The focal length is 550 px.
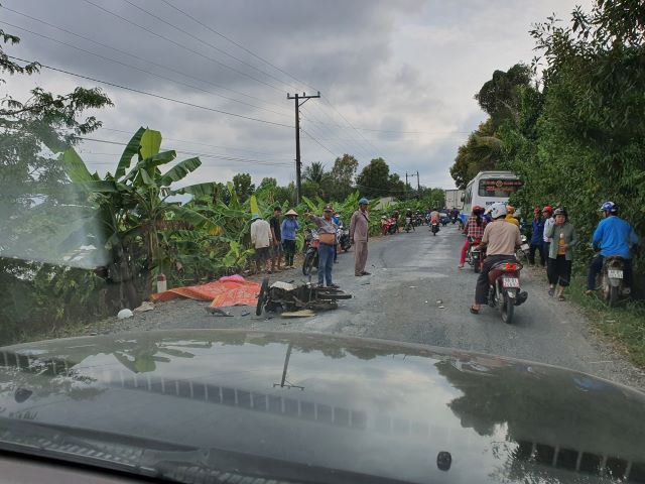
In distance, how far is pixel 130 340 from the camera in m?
2.87

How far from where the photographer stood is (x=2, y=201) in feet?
29.3

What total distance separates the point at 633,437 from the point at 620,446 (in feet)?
0.45

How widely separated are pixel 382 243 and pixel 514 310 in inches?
697

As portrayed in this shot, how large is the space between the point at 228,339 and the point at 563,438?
1.87m

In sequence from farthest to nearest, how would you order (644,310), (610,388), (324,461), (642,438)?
(644,310)
(610,388)
(642,438)
(324,461)

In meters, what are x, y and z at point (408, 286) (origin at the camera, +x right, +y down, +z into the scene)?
(1.79, 0.93, 11.38)

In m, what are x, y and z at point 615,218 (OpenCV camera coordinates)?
(4.66, -0.38, 8.73)

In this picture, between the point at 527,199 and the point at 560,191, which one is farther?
the point at 527,199

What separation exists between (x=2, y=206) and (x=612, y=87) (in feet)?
30.7

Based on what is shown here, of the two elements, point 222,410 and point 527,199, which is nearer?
point 222,410

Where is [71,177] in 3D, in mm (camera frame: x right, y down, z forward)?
(-4798, -1221, 10477)

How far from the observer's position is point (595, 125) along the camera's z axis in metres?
8.65

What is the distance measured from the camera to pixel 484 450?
1565 mm

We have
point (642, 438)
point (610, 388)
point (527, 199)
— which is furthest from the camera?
point (527, 199)

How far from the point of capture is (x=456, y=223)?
185 feet

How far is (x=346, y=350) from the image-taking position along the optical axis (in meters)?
2.83

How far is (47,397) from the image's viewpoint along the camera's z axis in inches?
72.4

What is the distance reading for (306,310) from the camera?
29.0 ft

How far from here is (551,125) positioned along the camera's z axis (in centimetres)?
1045

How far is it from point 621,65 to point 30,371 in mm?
7464

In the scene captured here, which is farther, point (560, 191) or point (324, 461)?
point (560, 191)

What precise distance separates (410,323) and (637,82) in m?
4.31
